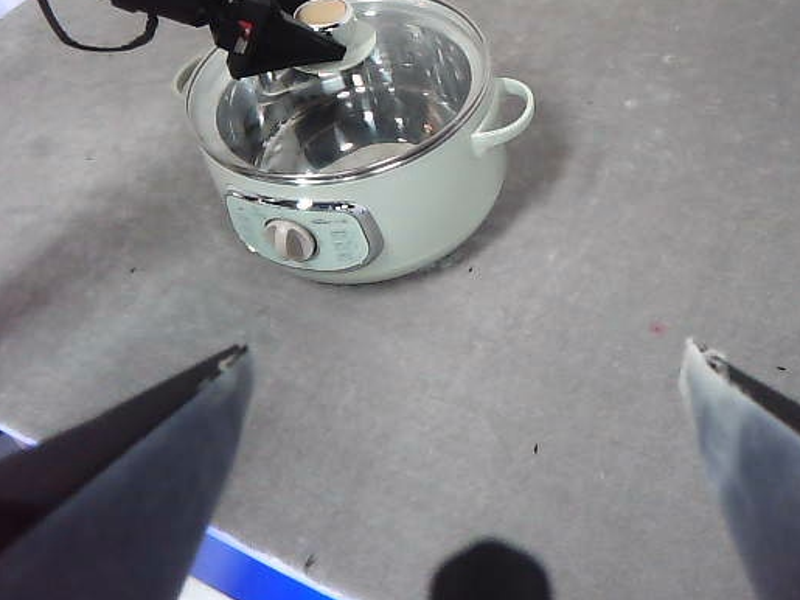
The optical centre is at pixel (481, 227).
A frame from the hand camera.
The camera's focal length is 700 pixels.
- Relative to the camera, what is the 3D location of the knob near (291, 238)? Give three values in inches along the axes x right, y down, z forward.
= (-5.4, 0.3, 19.7)
